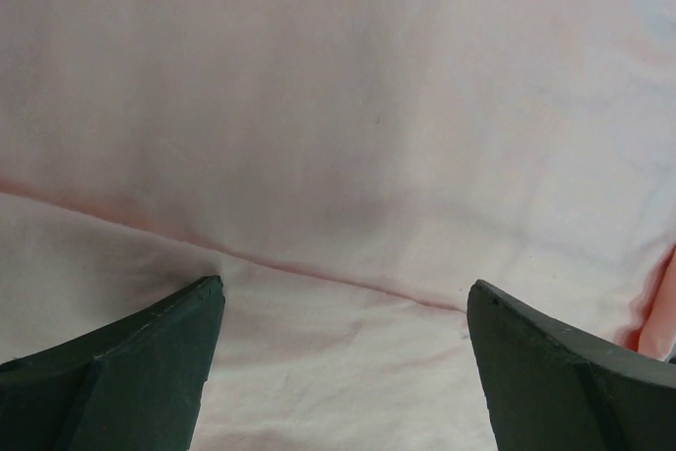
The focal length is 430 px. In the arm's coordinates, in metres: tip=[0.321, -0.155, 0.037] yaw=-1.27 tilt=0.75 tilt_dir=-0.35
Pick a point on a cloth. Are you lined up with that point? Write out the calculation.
Cloth: at (338, 177)
Where the gripper would land, going straight down: (309, 269)
Error right in the picture ≈ 0.013 m
Error up in the picture ≈ 0.036 m
Picture right, in the arm's axes = (cos(yaw), sin(yaw)) = (cos(-1.27), sin(-1.27)) = (0.296, -0.955)
Picture up, in the arm's axes = (-sin(yaw), cos(yaw)) = (0.955, 0.296)
Move = error right × picture right + error up × picture up = 0.013 × (0.296, -0.955) + 0.036 × (0.955, 0.296) = (0.038, -0.002) m
Target = tip + move = (0.321, -0.155) + (0.038, -0.002) = (0.359, -0.157) m
Length of the move = √(0.038² + (-0.002)²) = 0.038 m
Lined up (within 0.02 m)? 0.038 ≥ 0.02, so no
